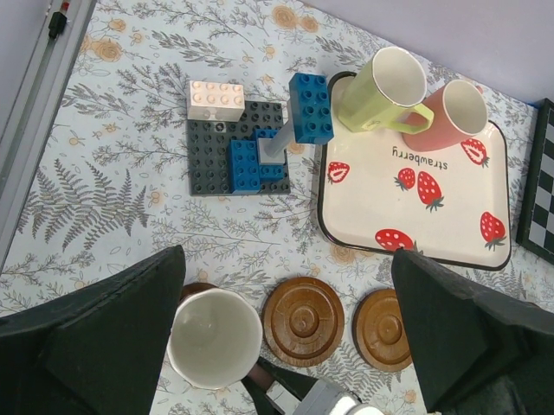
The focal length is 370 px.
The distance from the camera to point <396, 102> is 19.2 inches.
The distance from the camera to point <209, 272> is 17.6 inches.
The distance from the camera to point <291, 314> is 18.1 inches.
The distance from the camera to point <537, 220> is 24.5 inches.
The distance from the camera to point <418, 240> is 21.8 inches.
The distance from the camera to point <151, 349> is 4.5 inches.
